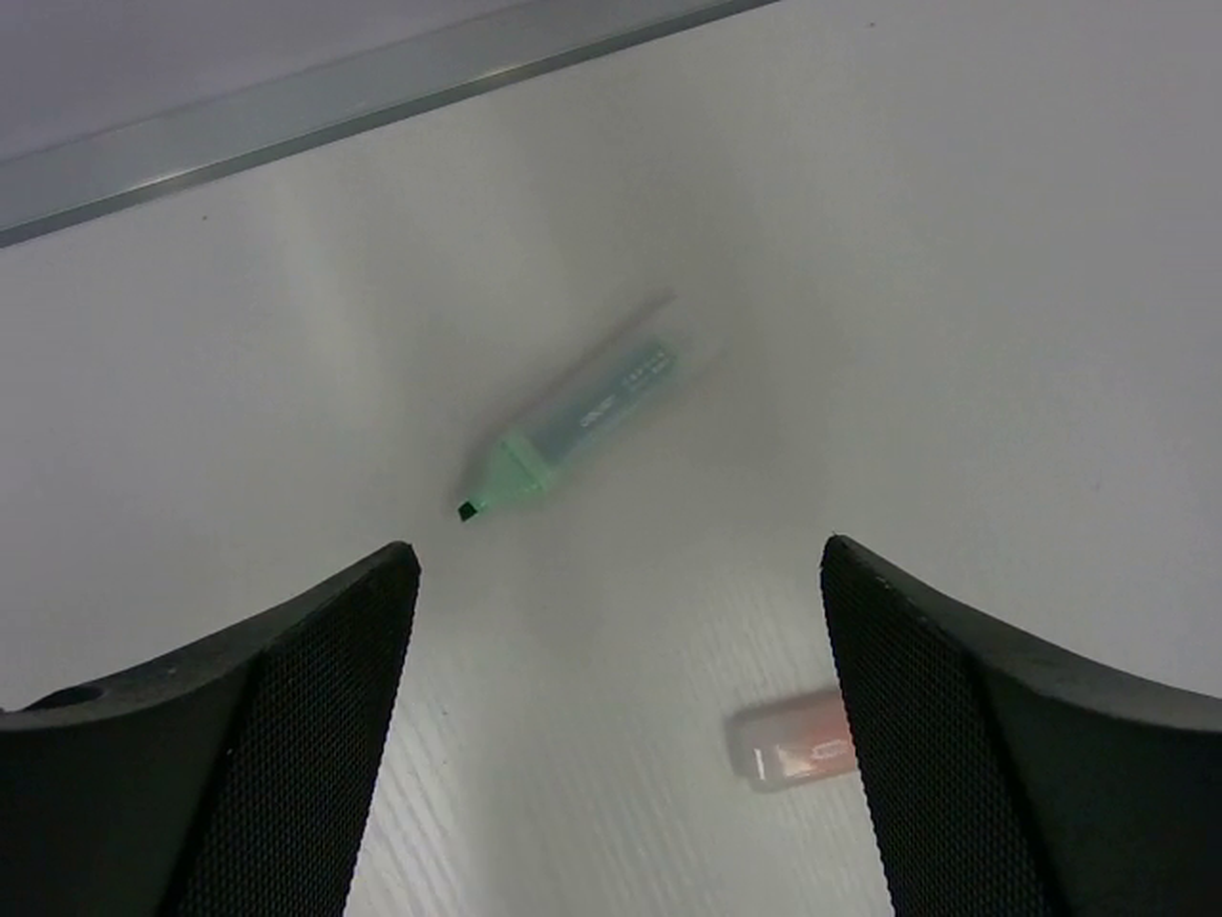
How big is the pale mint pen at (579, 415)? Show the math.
Physical span ~ 10.8 cm
Edges: (458, 515), (708, 311)
Span in the image = sqrt((708 - 458)**2 + (515 - 311)**2) = 323 px
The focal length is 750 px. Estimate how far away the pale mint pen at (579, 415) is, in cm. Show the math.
Depth = focal length * physical span / span in the image = 750 * 10.8 / 323 = 25.1 cm
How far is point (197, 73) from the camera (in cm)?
23.1
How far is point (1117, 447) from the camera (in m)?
0.277
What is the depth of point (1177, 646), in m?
0.276
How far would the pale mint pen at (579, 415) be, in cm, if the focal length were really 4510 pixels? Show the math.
Depth = focal length * physical span / span in the image = 4510 * 10.8 / 323 = 150.8 cm
